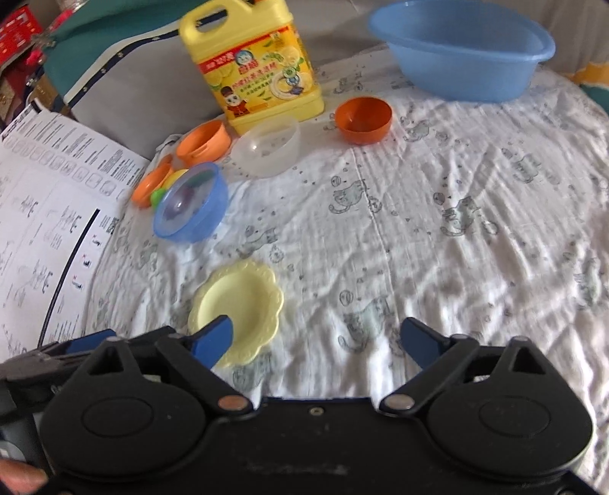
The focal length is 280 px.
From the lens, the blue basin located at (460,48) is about 21.1 centimeters away.
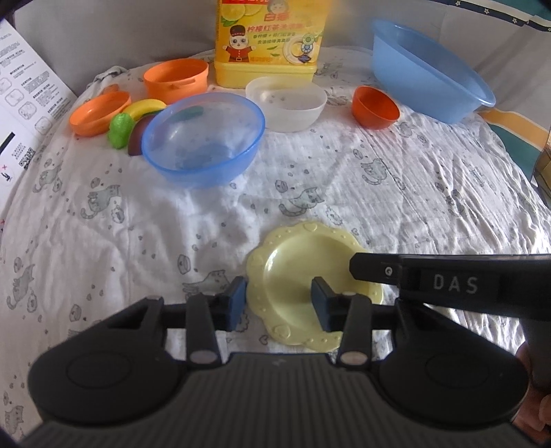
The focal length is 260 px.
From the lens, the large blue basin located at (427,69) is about 26.7 centimeters away.
